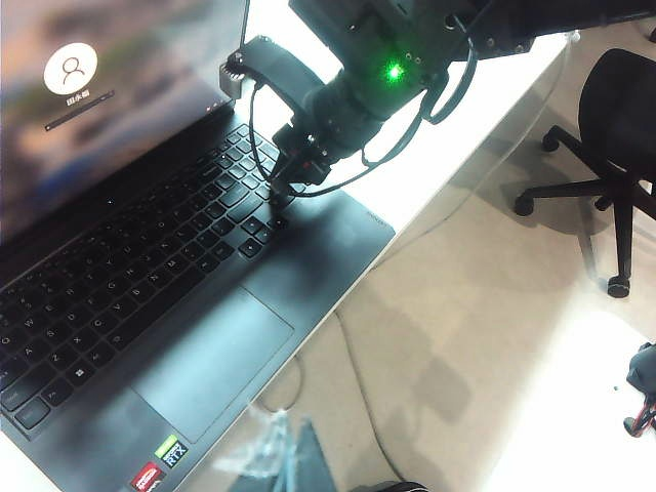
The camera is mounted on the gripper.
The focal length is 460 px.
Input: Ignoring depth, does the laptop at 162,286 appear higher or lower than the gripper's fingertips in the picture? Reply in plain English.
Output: In the picture, the laptop at 162,286 appears higher than the gripper's fingertips.
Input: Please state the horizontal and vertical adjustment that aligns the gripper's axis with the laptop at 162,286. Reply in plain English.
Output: Move 14.6 centimetres to the left and 14.9 centimetres down.
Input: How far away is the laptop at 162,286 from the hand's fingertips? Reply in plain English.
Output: Around 34.6 centimetres to the laptop at 162,286.
